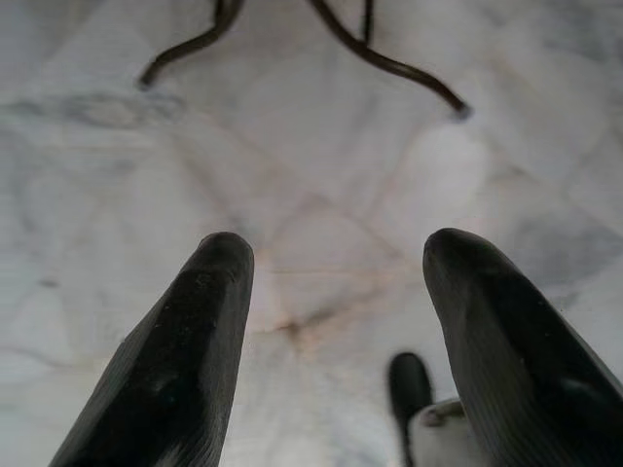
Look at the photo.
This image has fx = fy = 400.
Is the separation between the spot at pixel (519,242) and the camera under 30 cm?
no
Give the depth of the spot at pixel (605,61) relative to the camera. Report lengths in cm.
approximately 81.8 cm
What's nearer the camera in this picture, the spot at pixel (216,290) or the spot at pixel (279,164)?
the spot at pixel (216,290)
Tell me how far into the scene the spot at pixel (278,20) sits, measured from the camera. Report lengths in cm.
approximately 83.8 cm
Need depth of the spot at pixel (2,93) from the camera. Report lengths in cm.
approximately 83.7 cm
